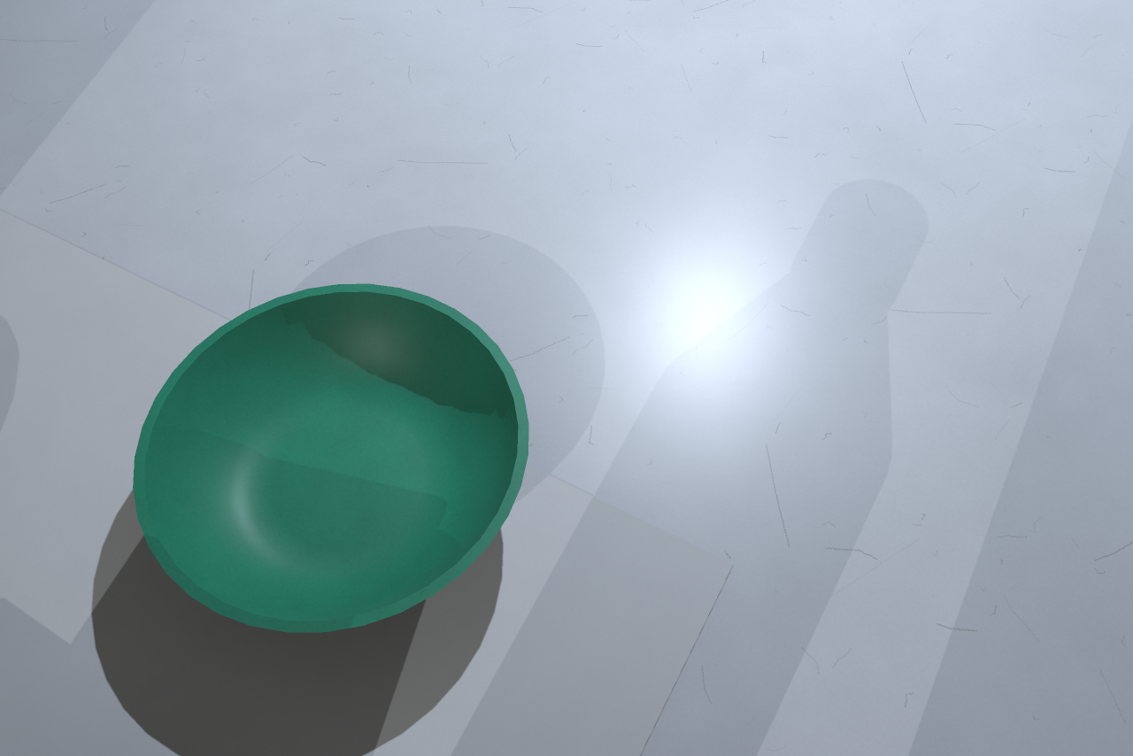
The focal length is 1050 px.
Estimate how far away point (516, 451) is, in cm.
28.4
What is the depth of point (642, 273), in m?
0.349
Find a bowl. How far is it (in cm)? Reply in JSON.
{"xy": [331, 458], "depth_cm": 31.0}
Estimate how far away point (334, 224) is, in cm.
36.3
